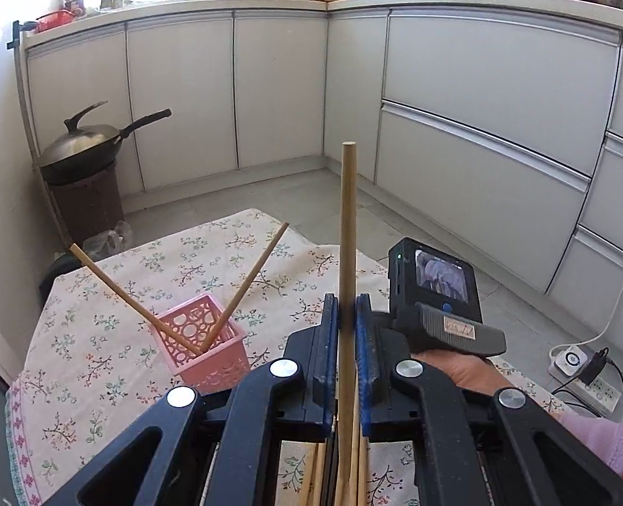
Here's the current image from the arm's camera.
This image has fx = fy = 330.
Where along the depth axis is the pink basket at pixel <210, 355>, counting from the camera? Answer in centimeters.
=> The depth is 26.7cm.
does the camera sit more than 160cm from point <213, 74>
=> No
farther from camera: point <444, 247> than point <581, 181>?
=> Yes
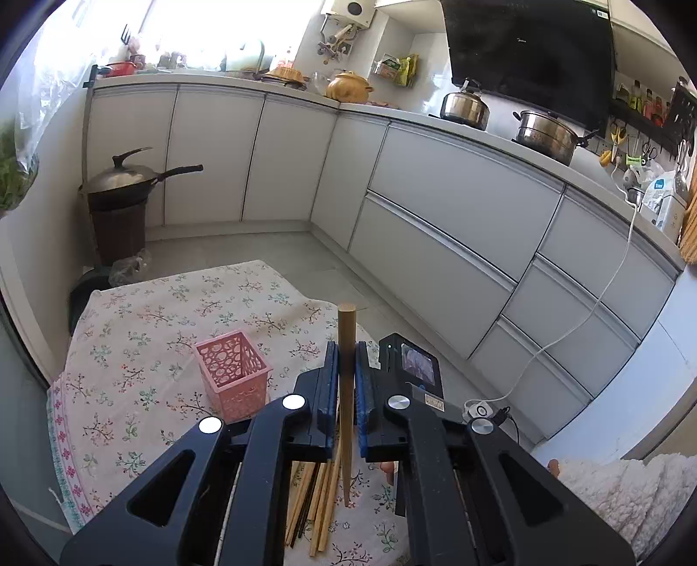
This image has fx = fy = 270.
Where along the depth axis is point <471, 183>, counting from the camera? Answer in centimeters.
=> The depth is 74.3cm.
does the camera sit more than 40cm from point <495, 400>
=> Yes
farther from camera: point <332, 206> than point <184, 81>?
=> Yes
